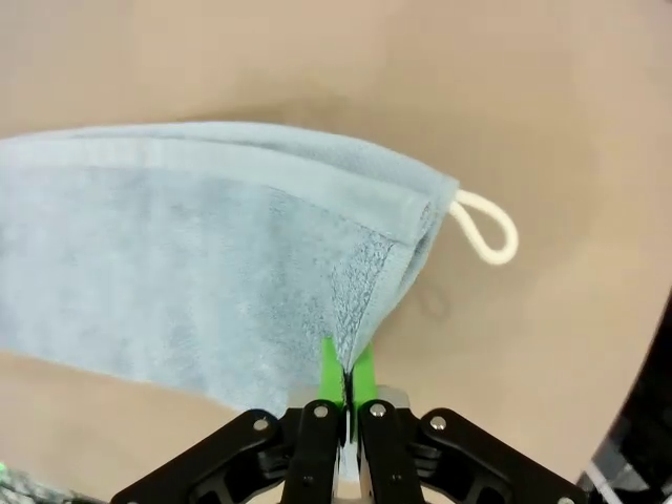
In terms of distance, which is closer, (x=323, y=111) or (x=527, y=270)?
(x=323, y=111)

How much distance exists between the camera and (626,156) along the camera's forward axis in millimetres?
234

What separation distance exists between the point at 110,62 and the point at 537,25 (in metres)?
0.280

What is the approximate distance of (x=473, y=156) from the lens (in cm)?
22.7

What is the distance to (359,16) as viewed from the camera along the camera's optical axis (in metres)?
0.194

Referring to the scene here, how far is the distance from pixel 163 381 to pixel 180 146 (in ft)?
0.537

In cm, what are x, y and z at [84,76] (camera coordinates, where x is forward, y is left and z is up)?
(18.8, 16.4, 11.7)

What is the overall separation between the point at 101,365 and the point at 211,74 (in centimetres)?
22.2

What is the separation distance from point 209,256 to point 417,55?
17.1 centimetres

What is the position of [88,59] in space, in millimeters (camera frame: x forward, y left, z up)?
(185, 161, 127)

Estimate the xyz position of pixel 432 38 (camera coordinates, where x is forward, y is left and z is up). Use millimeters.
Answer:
(201, -57, 133)

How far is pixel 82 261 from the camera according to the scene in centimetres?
21.0

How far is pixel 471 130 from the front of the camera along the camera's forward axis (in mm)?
222

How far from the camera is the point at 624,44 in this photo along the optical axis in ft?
0.673

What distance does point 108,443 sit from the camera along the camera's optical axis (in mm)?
281

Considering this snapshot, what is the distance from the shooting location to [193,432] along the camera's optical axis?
0.279m

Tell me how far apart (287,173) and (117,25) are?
156mm

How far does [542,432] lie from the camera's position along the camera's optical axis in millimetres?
318

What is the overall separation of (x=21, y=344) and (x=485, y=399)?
396mm

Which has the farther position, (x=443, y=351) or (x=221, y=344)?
(x=443, y=351)

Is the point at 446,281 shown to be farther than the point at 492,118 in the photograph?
Yes
